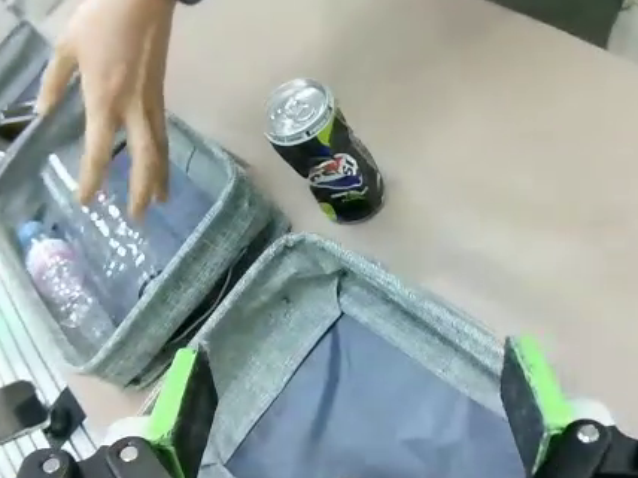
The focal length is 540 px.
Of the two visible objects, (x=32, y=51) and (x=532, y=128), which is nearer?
(x=532, y=128)

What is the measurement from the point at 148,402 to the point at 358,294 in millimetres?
202

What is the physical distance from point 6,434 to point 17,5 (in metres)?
1.957

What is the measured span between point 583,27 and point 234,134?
1.533ft

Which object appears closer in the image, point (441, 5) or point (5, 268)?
point (5, 268)

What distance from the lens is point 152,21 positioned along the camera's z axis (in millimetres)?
353

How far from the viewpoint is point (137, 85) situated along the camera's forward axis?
1.193 feet

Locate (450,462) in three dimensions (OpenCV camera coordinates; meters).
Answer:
(0.091, 0.158, 0.350)

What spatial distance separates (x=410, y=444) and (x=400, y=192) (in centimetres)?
21.3

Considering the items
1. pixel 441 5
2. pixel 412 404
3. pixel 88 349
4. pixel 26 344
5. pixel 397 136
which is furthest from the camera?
pixel 26 344

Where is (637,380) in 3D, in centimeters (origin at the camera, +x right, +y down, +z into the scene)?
(22.7, 10.5, 33.3)

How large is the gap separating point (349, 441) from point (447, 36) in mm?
403

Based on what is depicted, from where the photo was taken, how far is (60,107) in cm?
53.7

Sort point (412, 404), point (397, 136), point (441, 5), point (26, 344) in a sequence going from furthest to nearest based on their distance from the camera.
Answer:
point (26, 344)
point (441, 5)
point (397, 136)
point (412, 404)

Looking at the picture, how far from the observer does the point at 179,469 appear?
11.4cm

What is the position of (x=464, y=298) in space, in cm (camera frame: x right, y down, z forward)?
(11.2, 4.7, 40.6)

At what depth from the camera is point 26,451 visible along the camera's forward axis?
2.045 feet

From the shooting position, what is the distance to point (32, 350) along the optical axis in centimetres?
71.0

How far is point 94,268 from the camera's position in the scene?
1.765 feet

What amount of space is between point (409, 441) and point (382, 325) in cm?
9.1

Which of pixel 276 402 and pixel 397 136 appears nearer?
pixel 276 402

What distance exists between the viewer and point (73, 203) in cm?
58.4

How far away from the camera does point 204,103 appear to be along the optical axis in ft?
1.972
